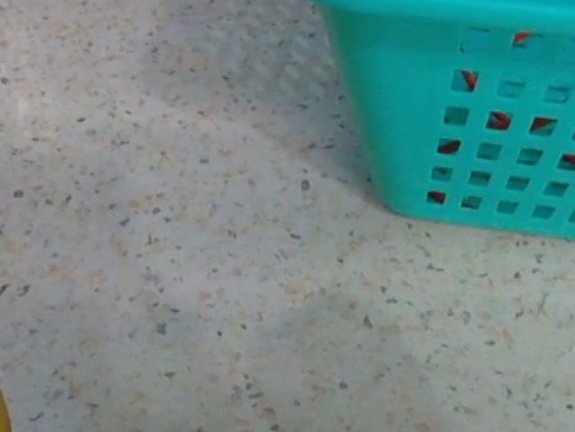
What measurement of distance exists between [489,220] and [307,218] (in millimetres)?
59

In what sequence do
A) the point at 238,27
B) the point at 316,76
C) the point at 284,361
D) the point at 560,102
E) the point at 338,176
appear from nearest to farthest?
the point at 560,102 → the point at 284,361 → the point at 338,176 → the point at 316,76 → the point at 238,27

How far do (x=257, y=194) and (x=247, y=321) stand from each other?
0.161ft

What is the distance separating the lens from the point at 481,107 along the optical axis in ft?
0.538

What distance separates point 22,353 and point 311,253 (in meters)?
0.088

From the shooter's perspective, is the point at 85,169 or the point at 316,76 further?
the point at 316,76

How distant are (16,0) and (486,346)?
261mm

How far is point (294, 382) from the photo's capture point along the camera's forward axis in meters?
0.182

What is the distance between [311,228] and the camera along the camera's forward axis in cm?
21.6

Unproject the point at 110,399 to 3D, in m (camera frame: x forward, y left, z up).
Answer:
(0.181, 0.047, -0.049)

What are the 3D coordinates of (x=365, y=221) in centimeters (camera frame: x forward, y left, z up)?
(21.7, -2.6, -0.2)

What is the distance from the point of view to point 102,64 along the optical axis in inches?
10.82

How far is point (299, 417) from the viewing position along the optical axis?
176 millimetres

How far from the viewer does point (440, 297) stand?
0.646ft

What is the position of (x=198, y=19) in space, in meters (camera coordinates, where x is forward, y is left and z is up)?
(0.295, 0.040, 0.089)

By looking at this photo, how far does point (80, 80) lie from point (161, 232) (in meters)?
0.091

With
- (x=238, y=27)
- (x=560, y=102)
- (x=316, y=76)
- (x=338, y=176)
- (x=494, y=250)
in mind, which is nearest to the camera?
(x=560, y=102)

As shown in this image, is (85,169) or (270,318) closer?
(270,318)

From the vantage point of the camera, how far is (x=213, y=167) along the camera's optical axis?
0.770 feet

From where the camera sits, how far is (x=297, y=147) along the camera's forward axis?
0.240 metres

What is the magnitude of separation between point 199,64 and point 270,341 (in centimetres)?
13.3

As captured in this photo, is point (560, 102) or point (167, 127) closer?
point (560, 102)

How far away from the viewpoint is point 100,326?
0.195 m
